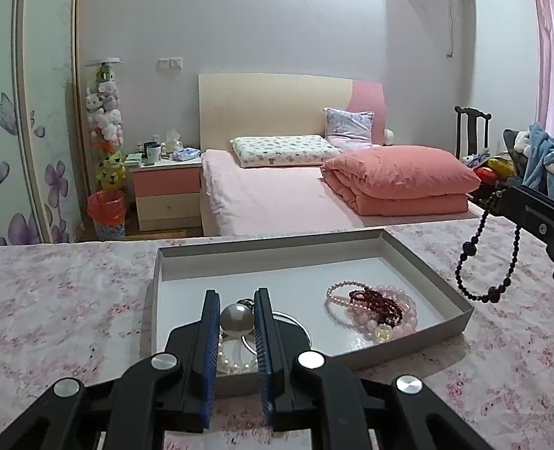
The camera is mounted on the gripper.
Can the camera see the pink floral tablecloth right now? True or false? True
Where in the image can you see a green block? Green block not visible
Do you see a large round pearl anywhere? True or false? True
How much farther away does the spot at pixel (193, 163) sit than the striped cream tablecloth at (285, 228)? Can't see any striped cream tablecloth
Find a shallow grey tray. Give the pixel, then the depth in centimetres. (425, 297), 37 centimeters
